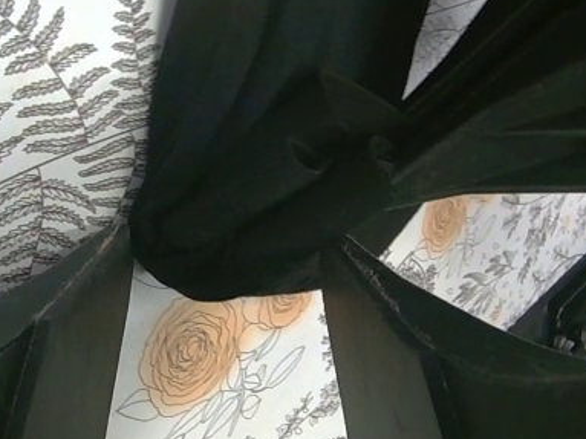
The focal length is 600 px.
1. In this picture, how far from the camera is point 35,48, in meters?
I'd say 0.119 meters.
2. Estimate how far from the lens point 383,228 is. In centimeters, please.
Around 20.8 centimeters.
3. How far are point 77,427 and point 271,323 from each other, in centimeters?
~11.4 centimeters
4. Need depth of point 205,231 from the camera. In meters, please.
About 0.152 meters.
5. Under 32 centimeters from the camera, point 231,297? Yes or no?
yes
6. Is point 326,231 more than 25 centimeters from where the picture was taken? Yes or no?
no
